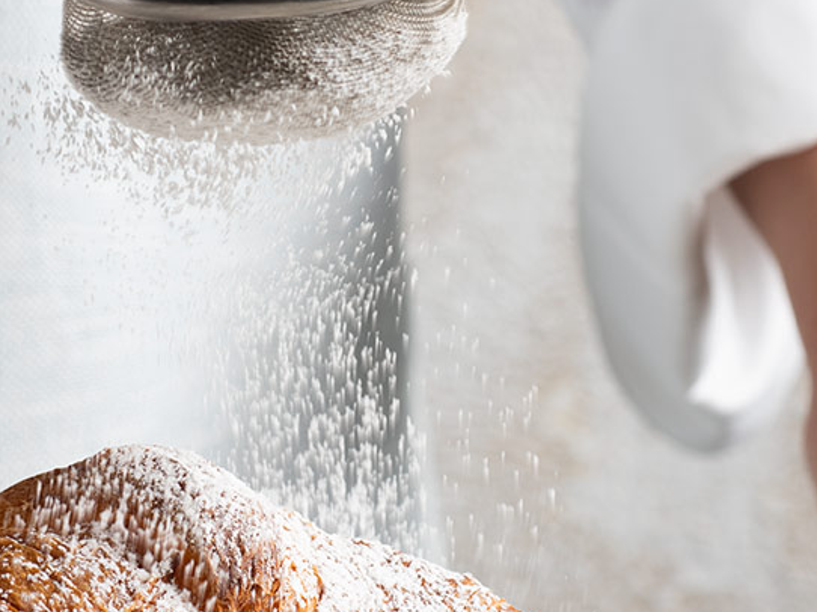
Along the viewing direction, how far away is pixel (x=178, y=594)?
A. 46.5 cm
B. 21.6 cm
A

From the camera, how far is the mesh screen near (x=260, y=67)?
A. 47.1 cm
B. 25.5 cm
A

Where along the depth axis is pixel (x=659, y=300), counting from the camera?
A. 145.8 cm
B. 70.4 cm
B

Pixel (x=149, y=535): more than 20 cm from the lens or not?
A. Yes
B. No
A

